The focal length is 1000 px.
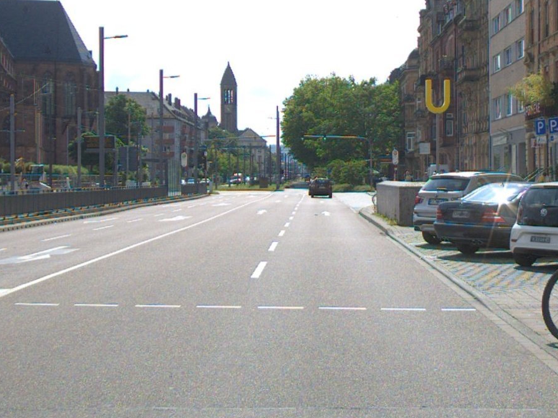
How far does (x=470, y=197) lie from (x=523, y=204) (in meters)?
3.02

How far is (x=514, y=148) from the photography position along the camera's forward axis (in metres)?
67.5

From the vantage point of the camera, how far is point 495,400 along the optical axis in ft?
22.0

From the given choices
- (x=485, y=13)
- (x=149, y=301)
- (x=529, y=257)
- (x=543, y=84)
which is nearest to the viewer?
(x=149, y=301)

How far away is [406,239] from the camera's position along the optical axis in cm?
2547

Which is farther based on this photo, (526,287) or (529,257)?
(529,257)

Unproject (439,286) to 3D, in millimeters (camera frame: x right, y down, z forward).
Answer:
(2285, 1055, 14206)

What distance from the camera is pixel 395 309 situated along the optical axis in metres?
11.6

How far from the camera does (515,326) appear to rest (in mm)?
10217

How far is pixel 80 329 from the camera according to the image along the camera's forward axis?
397 inches

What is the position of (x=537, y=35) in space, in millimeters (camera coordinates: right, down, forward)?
(15779, -10109, 59812)

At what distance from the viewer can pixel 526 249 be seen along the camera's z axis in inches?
672

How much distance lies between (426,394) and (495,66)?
7120 cm

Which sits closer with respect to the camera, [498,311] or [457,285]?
[498,311]

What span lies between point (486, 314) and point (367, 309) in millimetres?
1394

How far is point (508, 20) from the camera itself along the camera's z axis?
233ft

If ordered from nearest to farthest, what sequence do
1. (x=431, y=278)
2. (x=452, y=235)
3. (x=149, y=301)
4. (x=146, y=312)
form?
(x=146, y=312), (x=149, y=301), (x=431, y=278), (x=452, y=235)

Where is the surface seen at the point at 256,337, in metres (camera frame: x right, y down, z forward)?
(-0.20, 1.14, 9.42)

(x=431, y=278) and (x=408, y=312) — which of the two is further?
(x=431, y=278)

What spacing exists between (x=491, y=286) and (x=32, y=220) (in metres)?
26.8

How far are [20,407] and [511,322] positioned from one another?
18.8ft

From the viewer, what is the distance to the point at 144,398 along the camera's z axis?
692 centimetres

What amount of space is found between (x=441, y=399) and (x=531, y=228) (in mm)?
10816
